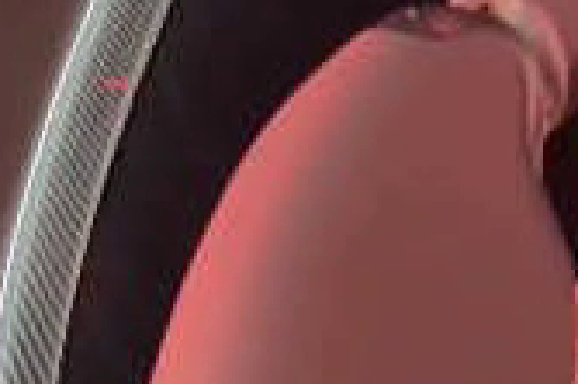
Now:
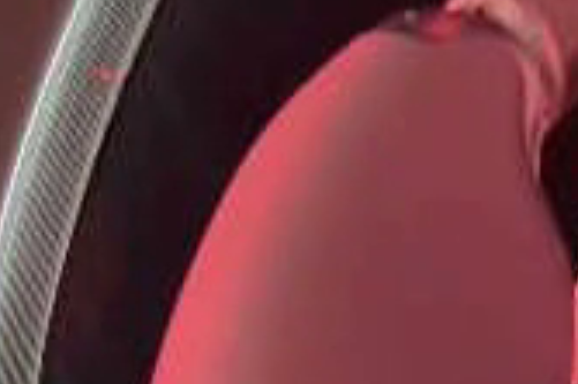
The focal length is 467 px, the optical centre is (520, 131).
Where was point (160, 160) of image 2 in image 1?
[173, 169]
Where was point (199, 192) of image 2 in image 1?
[212, 199]
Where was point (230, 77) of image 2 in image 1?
[241, 83]
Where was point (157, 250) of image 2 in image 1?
[172, 260]
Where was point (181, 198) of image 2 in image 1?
[195, 207]
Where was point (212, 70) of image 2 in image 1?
[223, 76]
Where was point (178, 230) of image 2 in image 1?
[192, 238]
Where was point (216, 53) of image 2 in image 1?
[226, 59]
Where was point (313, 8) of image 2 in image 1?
[323, 9]
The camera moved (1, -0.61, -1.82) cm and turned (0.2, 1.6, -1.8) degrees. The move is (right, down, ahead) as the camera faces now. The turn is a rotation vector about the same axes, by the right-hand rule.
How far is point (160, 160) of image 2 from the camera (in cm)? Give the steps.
In image 1: (173, 169)
Lens distortion: too large to triangulate
Estimated depth ≈ 99.8 cm
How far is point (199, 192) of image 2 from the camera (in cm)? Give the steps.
In image 1: (212, 199)
Lens distortion: too large to triangulate
Estimated depth ≈ 92.8 cm
